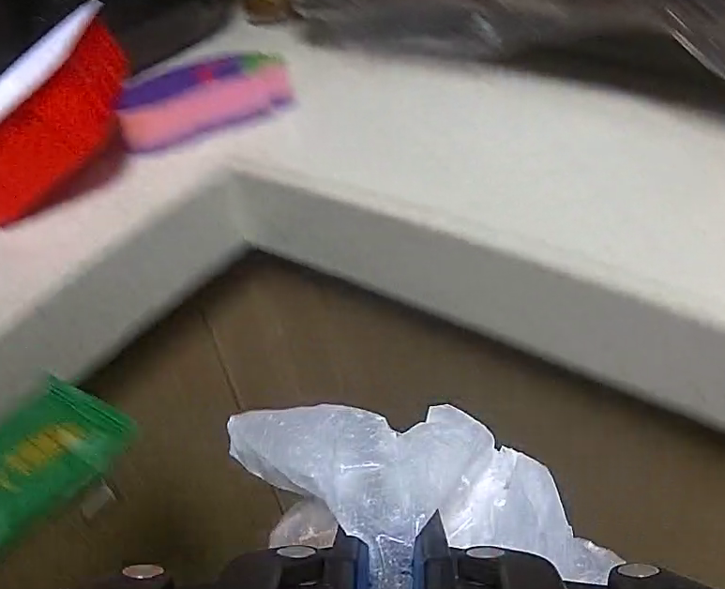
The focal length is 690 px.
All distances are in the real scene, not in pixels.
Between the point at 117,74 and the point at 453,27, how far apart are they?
0.209m

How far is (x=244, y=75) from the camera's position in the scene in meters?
0.411

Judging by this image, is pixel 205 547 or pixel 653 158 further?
pixel 205 547

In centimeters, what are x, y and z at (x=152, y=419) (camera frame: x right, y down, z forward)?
(-12.8, 7.4, 40.5)

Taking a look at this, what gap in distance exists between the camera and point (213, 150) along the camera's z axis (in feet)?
1.325

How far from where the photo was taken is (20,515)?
0.205 m

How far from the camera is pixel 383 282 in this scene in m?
0.348

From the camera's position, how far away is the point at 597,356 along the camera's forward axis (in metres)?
0.287

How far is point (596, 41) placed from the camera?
1.221 feet

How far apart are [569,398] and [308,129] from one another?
213mm

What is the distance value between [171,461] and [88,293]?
14.4 cm

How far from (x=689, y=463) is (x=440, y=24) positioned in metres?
0.304

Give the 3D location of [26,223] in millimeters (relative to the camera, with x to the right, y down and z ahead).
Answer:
(-197, -44, 375)

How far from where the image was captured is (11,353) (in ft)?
0.990

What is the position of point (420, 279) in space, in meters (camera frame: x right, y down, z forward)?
(0.028, -0.007, 0.331)

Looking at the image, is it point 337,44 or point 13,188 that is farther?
point 337,44

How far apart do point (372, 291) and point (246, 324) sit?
101 millimetres

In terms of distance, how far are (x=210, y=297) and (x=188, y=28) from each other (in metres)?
0.287

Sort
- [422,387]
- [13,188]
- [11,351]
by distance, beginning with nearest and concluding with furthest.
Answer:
[11,351]
[13,188]
[422,387]

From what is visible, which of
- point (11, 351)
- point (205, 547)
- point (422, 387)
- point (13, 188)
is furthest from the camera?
point (205, 547)

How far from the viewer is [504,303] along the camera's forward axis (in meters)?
0.305

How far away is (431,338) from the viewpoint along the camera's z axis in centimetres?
37.4
